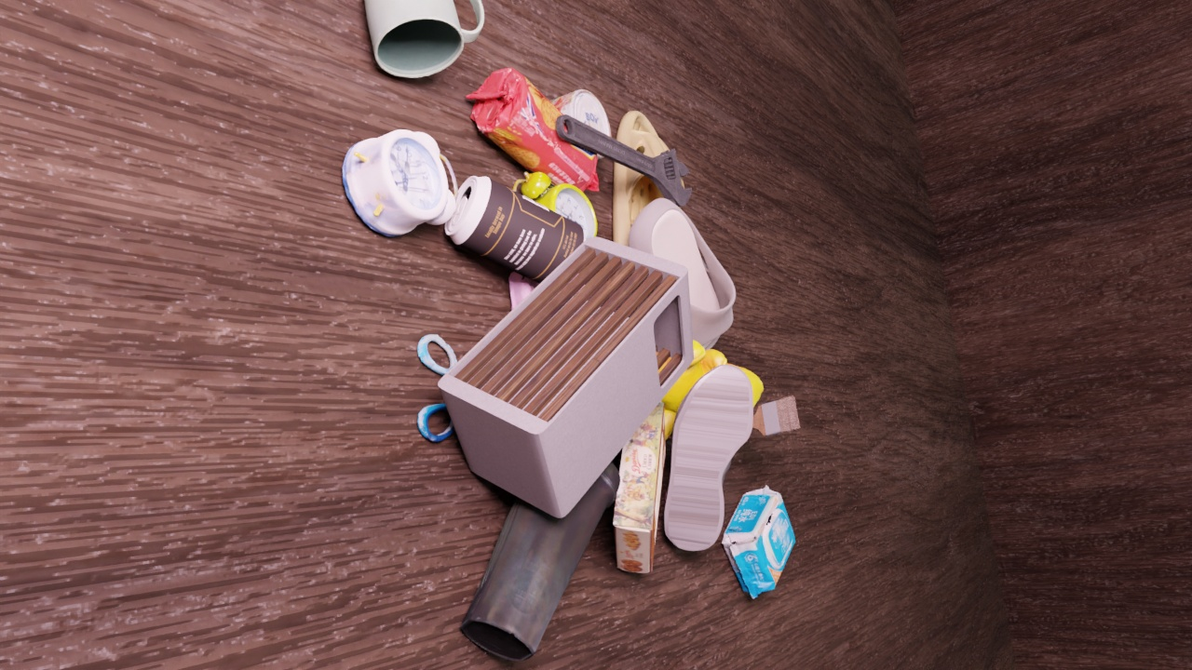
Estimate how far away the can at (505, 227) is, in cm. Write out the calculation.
Opposite edges: (459, 189), (574, 250)
True size across the line of sight ≈ 12.9 cm
Size in pixels = √((574 - 459)² + (250 - 189)²) = 130 px
Focal length ≈ 850 px
Distance from the camera = focal length · true size / size in pixels = 850 · 12.9 / 130 = 84.3 cm
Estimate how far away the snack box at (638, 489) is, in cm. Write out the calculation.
Opposite edges: (659, 404), (639, 574)
True size across the line of sight ≈ 18.7 cm
Size in pixels = √((659 - 639)² + (574 - 404)²) = 171 px
Distance from the camera = focal length · true size / size in pixels = 850 · 18.7 / 171 = 93.0 cm
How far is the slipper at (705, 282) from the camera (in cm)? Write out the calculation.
Opposite edges: (642, 208), (727, 330)
True size across the line of sight ≈ 18.9 cm
Size in pixels = √((727 - 642)² + (330 - 208)²) = 149 px
Distance from the camera = focal length · true size / size in pixels = 850 · 18.9 / 149 = 107.8 cm
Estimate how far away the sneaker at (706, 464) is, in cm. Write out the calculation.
Opposite edges: (733, 364), (678, 548)
True size across the line of sight ≈ 23.4 cm
Size in pixels = √((733 - 678)² + (548 - 364)²) = 192 px
Distance from the camera = focal length · true size / size in pixels = 850 · 23.4 / 192 = 103.6 cm
